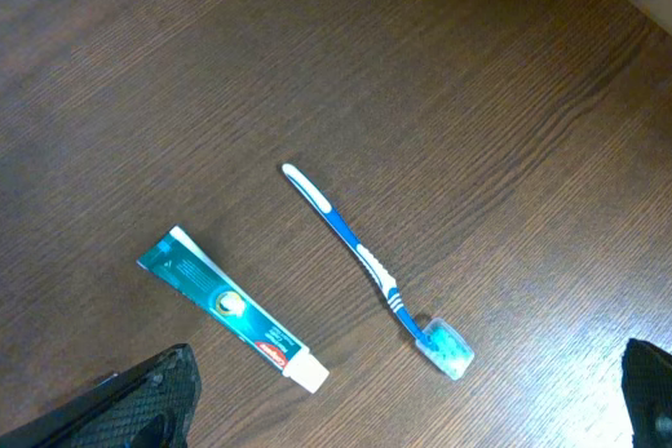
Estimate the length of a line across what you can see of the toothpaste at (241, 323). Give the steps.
True size ≈ 14.4 cm
Opposite edges: (157, 244), (314, 391)
Size in the image = √((314 − 157)² + (391 − 244)²) = 215 px
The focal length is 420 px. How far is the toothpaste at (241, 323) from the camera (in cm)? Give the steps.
Distance from the camera = focal length × true size / size in the image = 420 × 14.4 / 215 = 28.1 cm
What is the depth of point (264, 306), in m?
0.28
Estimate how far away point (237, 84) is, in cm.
32.5
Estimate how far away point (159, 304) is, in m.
0.28
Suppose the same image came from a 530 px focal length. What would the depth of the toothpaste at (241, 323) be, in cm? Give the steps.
Distance from the camera = focal length × true size / size in the image = 530 × 14.4 / 215 = 35.5 cm
